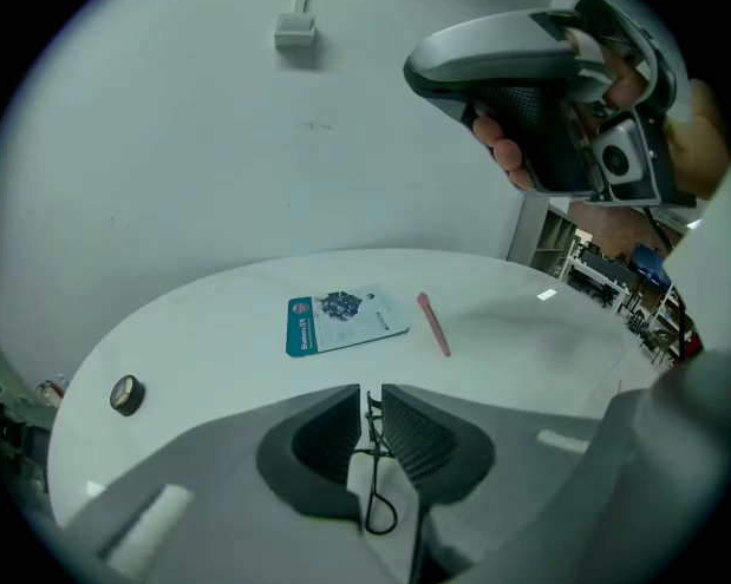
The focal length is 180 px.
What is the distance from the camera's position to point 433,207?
519mm

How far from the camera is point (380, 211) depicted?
47.1 cm

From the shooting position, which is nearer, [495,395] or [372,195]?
[495,395]

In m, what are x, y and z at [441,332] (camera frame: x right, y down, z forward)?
(0.099, 0.053, 0.220)

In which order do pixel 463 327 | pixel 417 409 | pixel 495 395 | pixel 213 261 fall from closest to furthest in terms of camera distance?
1. pixel 417 409
2. pixel 495 395
3. pixel 463 327
4. pixel 213 261

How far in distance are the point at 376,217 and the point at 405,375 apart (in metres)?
0.425

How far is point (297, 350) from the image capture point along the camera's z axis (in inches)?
7.43

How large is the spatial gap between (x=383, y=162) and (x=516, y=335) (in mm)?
478

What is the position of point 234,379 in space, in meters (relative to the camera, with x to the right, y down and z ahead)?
(-0.137, 0.091, 0.151)

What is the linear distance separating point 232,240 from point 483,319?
54.7 cm

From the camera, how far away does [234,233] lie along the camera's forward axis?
362mm

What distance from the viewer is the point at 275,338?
0.670 ft

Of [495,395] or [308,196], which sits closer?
[495,395]

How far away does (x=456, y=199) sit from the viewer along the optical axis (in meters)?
0.533

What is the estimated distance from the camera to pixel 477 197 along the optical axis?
21.94 inches

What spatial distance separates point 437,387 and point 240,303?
12.13 inches

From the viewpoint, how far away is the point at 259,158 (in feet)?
1.001

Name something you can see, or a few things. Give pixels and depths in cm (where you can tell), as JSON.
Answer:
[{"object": "small black wire clip", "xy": [373, 465]}, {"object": "card", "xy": [343, 321], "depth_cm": 23.0}, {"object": "white wall", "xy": [284, 146], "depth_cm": 31.2}]
